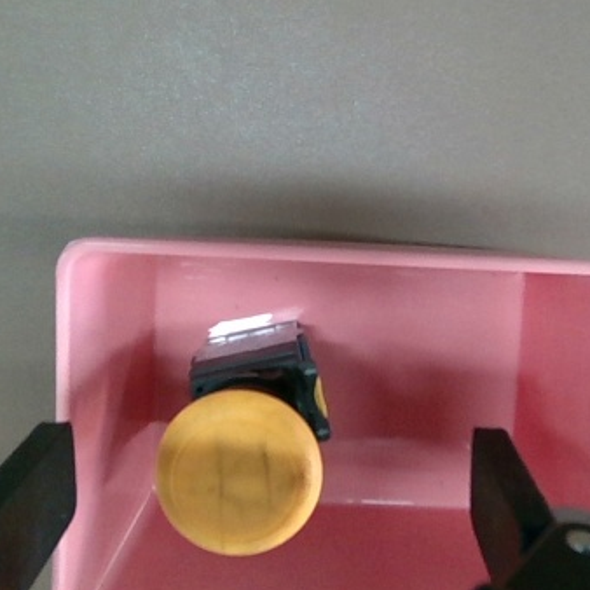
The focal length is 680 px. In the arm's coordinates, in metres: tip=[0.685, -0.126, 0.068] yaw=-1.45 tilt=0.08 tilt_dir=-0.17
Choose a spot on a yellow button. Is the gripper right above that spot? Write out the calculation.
Yellow button: pixel (238, 468)
Spot straight below the gripper: (279, 444)
Error right in the picture ≈ -0.008 m
Error up in the picture ≈ 0.000 m
Picture right, in the arm's axes = (cos(yaw), sin(yaw)) = (cos(-1.45), sin(-1.45)) = (0.121, -0.993)
Picture up, in the arm's axes = (-sin(yaw), cos(yaw)) = (0.993, 0.121)
Move = error right × picture right + error up × picture up = -0.008 × (0.121, -0.993) + 0.000 × (0.993, 0.121) = (-0.001, 0.008) m
Target = tip + move = (0.685, -0.126) + (-0.001, 0.008) = (0.684, -0.118) m
Distance to move = √((-0.001)² + 0.008²) = 0.008 m
Lined up (within 0.02 m)? 0.008 < 0.02, so yes
